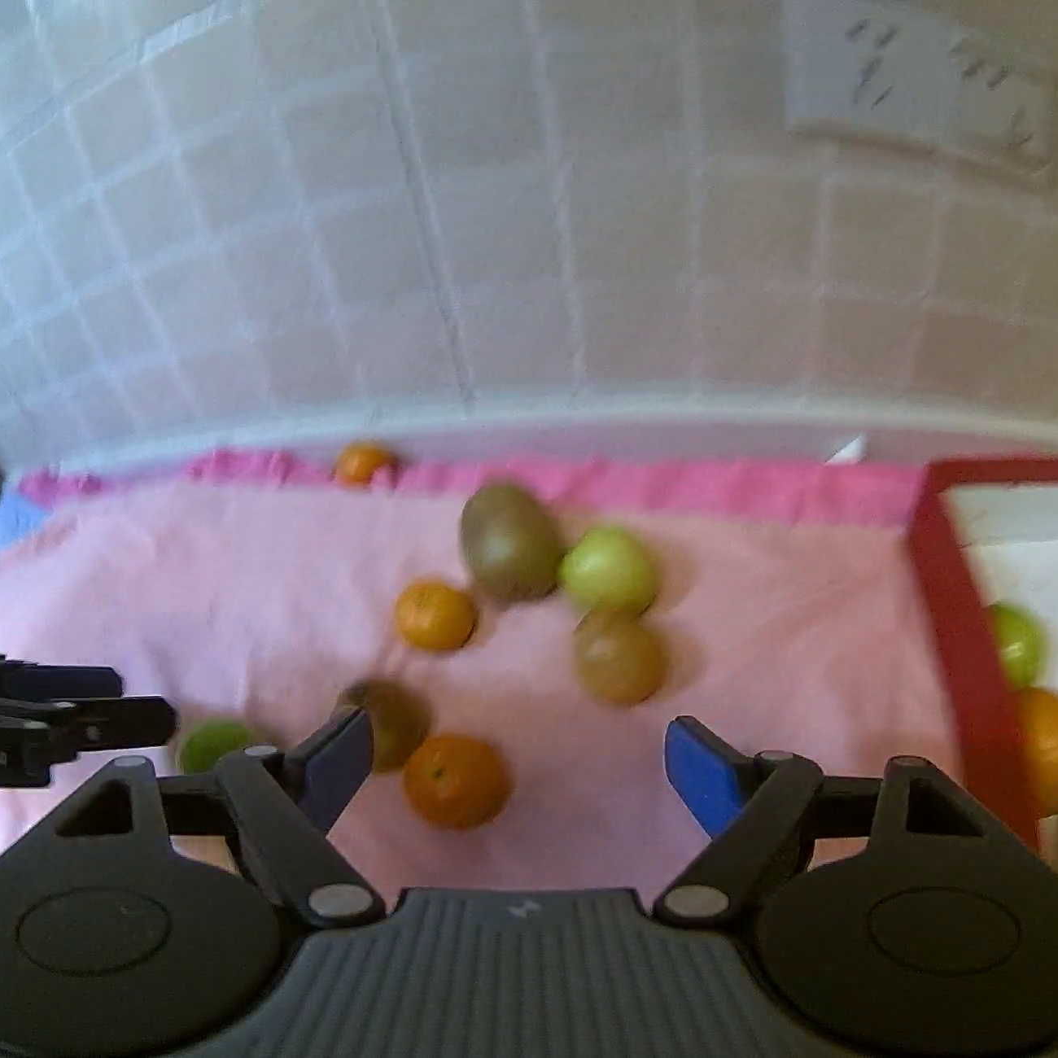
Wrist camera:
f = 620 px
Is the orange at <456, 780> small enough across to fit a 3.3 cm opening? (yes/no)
No
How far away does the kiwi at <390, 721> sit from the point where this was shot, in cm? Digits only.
26.0
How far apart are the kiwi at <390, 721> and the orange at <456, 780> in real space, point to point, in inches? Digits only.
1.6
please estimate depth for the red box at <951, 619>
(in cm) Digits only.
23.5
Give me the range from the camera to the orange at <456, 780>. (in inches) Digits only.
9.5
